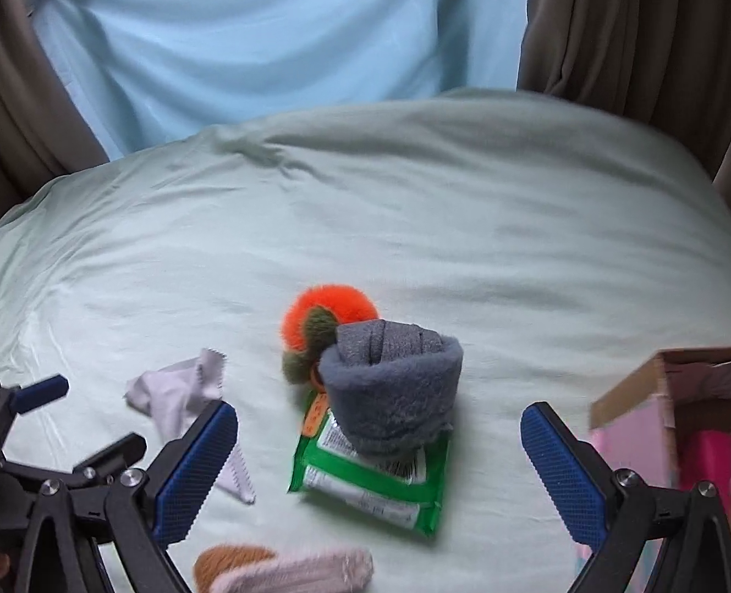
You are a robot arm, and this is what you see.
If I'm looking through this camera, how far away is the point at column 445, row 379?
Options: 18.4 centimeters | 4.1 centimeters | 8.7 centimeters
18.4 centimeters
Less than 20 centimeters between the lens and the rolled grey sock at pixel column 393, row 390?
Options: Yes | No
Yes
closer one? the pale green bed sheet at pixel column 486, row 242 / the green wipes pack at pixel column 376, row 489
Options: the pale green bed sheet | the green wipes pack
the green wipes pack
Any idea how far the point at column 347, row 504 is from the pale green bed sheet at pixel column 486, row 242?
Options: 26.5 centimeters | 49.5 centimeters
26.5 centimeters
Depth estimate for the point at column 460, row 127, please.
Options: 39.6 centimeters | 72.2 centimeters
39.6 centimeters
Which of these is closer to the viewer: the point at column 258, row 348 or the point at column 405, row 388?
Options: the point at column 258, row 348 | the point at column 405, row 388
the point at column 405, row 388
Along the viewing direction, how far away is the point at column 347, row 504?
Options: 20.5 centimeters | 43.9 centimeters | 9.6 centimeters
20.5 centimeters
